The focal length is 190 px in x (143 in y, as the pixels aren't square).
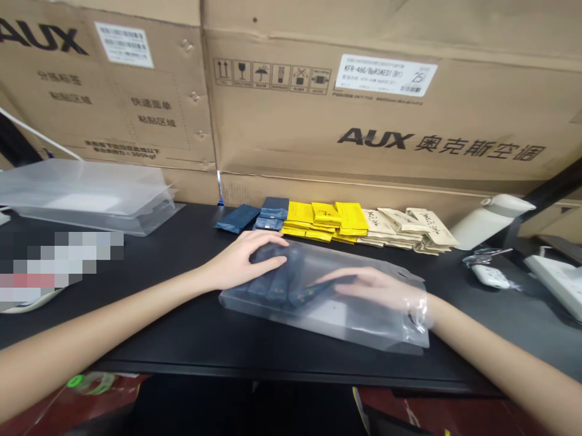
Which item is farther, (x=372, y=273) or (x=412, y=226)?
(x=412, y=226)

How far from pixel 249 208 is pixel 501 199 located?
52.6 centimetres

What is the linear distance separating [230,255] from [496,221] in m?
0.549

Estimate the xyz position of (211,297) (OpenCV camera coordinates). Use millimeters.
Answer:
(-106, 140, 252)

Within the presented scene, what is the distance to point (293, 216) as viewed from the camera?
15.89 inches

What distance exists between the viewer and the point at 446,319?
225 mm

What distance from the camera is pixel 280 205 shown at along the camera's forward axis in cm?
40.5

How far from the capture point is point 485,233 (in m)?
0.438

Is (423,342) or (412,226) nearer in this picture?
(423,342)

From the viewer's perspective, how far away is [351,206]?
444 mm

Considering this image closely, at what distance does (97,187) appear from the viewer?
31.6 centimetres

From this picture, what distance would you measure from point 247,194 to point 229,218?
10.5 centimetres

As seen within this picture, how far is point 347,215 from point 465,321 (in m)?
0.267

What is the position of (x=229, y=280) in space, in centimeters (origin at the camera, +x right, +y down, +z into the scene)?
(-7.4, 10.0, 22.8)

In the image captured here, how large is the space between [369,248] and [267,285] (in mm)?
270

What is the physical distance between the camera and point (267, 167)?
1.363ft

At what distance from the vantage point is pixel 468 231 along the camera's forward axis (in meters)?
0.449

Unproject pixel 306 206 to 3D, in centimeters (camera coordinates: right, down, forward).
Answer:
(3.5, -3.5, 44.7)

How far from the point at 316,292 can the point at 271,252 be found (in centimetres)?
10.1

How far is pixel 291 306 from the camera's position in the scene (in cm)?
22.4
